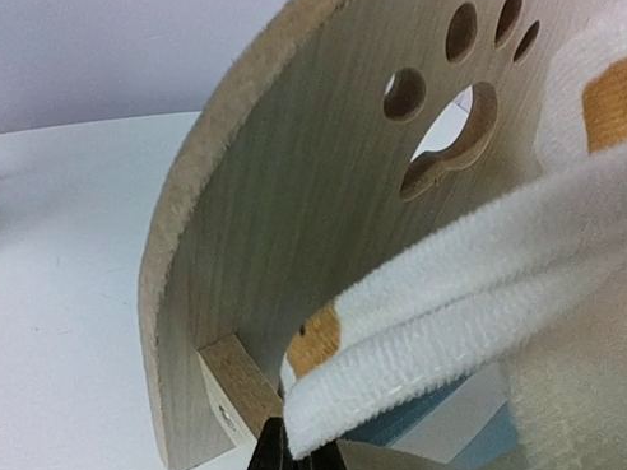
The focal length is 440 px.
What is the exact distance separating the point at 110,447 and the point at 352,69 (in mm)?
218

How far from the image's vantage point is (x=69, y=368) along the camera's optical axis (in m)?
0.22

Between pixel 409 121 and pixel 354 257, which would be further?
pixel 354 257

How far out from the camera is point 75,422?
0.660ft

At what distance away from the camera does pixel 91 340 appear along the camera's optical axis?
241mm

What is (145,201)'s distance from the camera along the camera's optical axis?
0.35 metres

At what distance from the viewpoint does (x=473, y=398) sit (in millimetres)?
270

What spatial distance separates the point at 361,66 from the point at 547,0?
3.42 inches

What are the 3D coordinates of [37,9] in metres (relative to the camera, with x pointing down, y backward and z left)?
(-0.218, -0.329, 0.270)

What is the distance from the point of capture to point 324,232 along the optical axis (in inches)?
4.85

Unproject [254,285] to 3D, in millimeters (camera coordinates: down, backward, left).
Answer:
(14, -119, 16)

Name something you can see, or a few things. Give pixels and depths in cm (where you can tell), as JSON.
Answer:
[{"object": "cushion", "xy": [618, 315]}, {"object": "paw-cutout end board", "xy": [312, 200], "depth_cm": 11.0}]

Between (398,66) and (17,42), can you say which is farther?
(17,42)

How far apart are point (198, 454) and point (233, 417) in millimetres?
95

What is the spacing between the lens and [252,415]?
112mm

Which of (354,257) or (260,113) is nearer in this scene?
(260,113)

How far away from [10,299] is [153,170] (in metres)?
0.18

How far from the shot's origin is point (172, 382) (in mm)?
128
